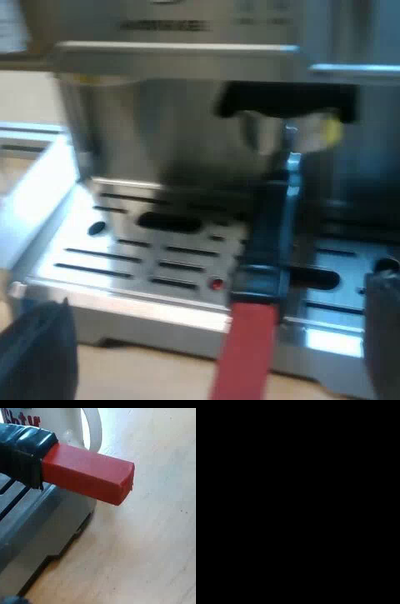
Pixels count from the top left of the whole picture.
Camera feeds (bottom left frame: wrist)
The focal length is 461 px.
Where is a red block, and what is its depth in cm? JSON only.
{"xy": [88, 475], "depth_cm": 23.8}
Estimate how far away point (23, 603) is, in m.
0.110
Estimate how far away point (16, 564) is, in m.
0.334
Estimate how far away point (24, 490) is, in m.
0.373
